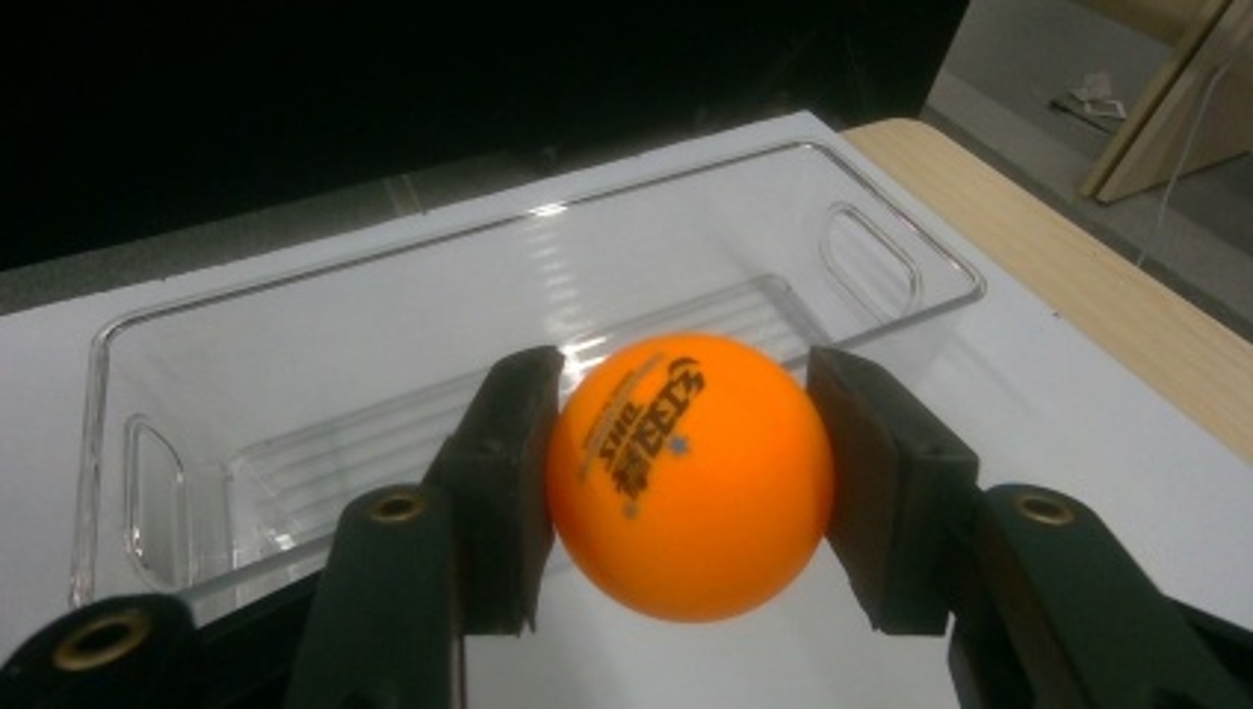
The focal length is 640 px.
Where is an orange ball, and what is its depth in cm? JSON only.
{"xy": [687, 477], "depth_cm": 7.4}
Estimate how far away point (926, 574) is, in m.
0.072
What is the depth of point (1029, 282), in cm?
34.8
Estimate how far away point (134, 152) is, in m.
0.972
